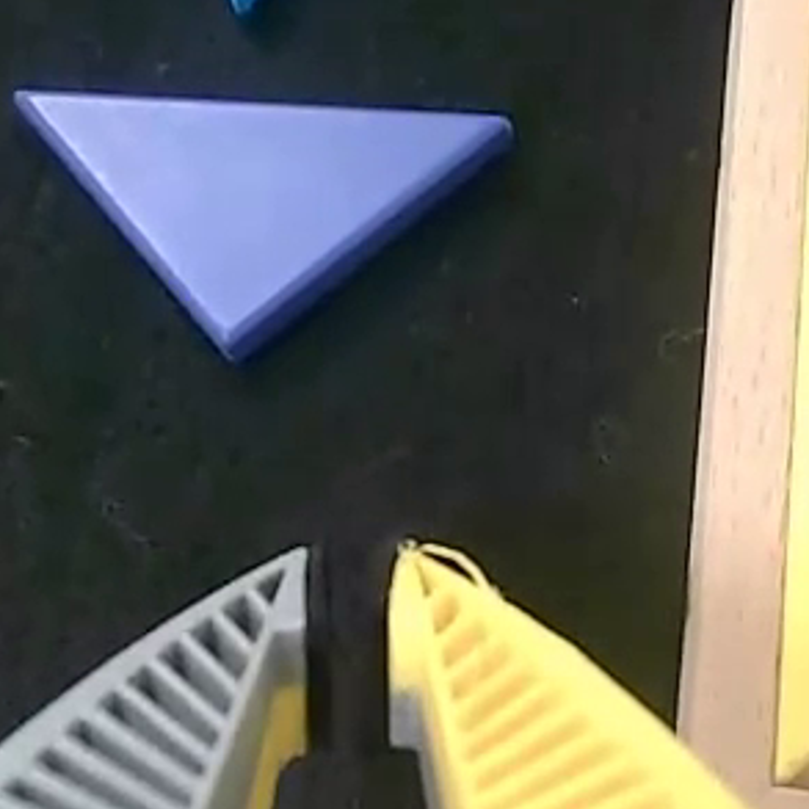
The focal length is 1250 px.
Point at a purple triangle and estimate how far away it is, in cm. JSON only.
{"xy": [249, 202], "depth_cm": 15.8}
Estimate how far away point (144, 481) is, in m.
0.159
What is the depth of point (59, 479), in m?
0.160
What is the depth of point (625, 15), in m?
0.171
